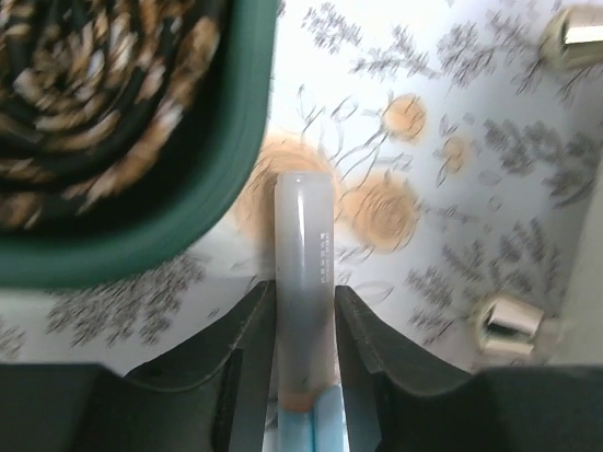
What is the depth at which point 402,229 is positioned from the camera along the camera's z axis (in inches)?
6.70

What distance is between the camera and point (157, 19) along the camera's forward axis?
3.08 inches

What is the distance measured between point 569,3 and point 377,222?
5.46 inches

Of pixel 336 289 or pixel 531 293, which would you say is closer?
pixel 336 289

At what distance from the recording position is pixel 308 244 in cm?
14.1

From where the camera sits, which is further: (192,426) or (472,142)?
(472,142)

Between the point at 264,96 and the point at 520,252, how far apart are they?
168mm

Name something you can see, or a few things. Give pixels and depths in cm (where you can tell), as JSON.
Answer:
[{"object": "blue highlighter", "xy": [301, 223], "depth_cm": 14.0}, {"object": "coiled cable", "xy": [77, 74]}]

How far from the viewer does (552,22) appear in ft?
0.596

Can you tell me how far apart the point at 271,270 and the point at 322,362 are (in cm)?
3.6

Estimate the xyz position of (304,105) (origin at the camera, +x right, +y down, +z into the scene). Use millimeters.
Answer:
(1, -43, 154)

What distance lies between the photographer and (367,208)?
0.540 ft

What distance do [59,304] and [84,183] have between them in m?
0.084

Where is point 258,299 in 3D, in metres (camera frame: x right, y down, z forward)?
(-0.012, 0.021, 0.124)

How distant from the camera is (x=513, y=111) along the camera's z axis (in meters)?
0.187

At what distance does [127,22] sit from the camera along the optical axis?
82mm

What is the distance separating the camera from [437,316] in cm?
17.8

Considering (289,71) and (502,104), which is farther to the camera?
(502,104)
